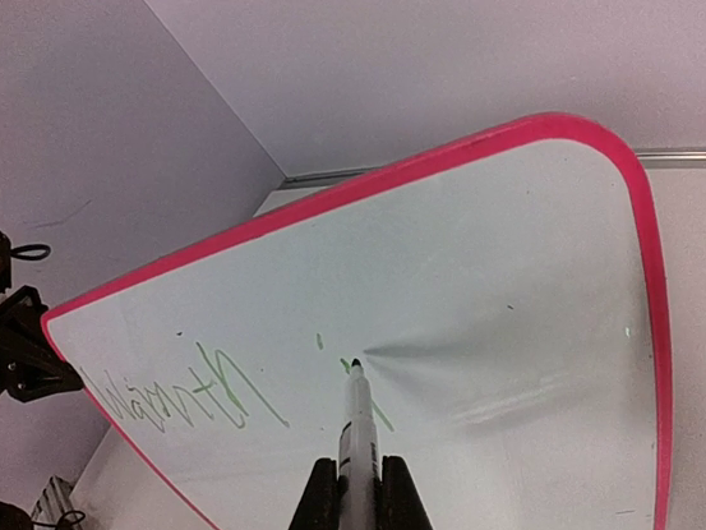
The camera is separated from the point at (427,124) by 23.8 in.
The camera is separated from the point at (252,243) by 6.0 in.
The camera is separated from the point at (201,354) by 7.7 in.
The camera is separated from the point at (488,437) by 6.3 in.
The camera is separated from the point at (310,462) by 8.4 in.
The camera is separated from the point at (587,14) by 14.0 in.
